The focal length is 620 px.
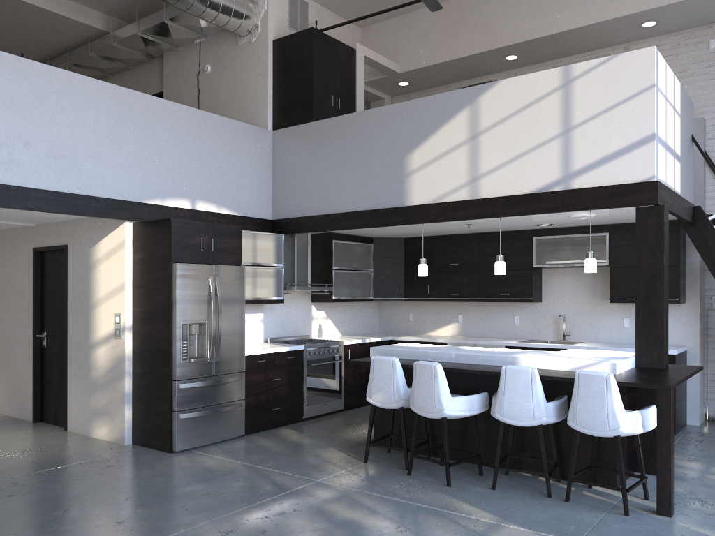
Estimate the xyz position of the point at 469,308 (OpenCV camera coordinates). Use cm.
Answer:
(155, 43, 858)

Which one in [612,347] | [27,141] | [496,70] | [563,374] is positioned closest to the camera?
[563,374]

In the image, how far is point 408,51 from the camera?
8749 mm

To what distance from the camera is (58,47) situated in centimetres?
937

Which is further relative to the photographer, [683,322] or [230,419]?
[683,322]

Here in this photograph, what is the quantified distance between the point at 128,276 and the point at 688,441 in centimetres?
578

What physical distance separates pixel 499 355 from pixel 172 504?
2.80 meters

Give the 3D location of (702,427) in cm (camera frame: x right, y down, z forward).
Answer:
(379, 165, 679)

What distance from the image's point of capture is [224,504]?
432cm

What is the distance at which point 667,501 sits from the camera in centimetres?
407

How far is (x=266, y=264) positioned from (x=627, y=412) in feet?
13.8

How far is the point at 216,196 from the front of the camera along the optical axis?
22.8 feet

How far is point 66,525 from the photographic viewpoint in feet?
12.9

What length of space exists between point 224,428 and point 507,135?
3.95 m

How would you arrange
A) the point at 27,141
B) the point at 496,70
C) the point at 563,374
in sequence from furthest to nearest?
the point at 496,70
the point at 27,141
the point at 563,374

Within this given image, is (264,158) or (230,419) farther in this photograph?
(264,158)

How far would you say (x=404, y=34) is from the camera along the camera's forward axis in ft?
28.9

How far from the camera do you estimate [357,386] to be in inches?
313

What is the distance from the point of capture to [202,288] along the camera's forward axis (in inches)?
234

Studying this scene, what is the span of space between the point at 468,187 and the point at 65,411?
4.86 meters

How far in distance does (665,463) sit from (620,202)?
2169 millimetres

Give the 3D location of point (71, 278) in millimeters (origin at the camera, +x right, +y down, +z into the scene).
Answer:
(-3074, 6, 6656)
